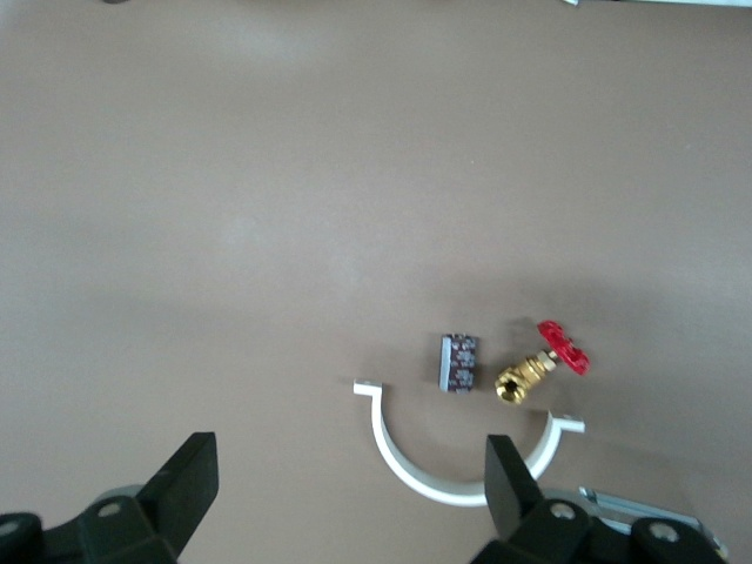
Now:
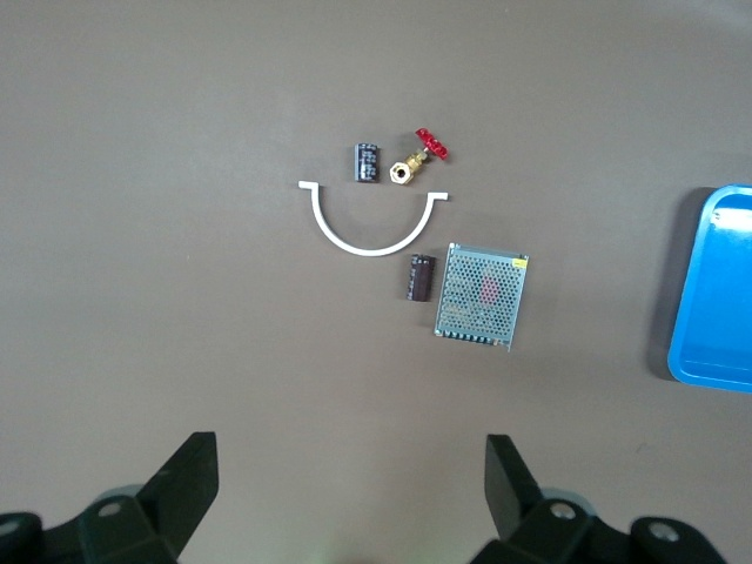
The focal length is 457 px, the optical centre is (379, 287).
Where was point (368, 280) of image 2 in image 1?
[447, 527]
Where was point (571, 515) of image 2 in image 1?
on the gripper
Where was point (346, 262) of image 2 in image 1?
[415, 497]
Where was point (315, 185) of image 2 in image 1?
[378, 390]
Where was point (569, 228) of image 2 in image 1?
out of view
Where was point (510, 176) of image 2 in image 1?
[683, 397]
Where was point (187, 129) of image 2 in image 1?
[203, 289]
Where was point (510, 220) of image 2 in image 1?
[679, 463]
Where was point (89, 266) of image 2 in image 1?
[60, 457]
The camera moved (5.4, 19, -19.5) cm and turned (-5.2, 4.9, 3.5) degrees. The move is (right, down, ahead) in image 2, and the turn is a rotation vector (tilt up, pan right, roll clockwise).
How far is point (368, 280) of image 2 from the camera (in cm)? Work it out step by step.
In image 1: (447, 527)
Lens distortion: small
Without the rotation = (447, 527) rotated by (5.2, -4.9, -3.5) degrees = (418, 471)
Shift in y = 471 - 280 = 191 px
Pixels from centre = 471 - 287 = 184 px
Depth = (focal length * move down - pixels from centre * move ahead) / shift = (457 * 19 - 184 * (-19.5)) / 191 = (8683 - (-3588)) / 191 = 12271 / 191 = 64.2 cm
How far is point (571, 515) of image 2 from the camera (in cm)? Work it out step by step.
In image 1: it moves with the camera, so can't triangulate
Depth by eye: about 10.2 cm
